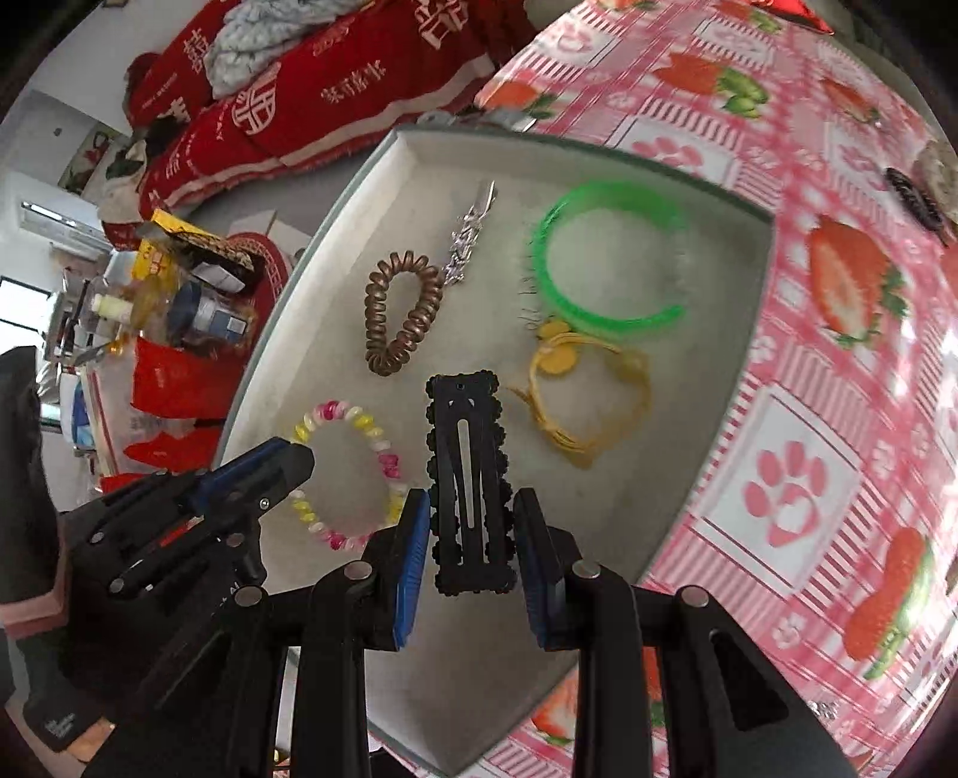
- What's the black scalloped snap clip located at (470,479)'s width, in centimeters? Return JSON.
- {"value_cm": 2.6}
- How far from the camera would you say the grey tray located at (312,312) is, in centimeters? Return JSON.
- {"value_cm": 19.6}
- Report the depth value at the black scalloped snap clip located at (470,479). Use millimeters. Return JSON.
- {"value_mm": 127}
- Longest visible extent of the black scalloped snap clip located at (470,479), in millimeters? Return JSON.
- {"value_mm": 78}
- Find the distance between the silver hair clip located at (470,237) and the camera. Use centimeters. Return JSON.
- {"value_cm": 16.7}
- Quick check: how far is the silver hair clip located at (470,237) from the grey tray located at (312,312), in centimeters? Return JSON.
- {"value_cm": 10.1}
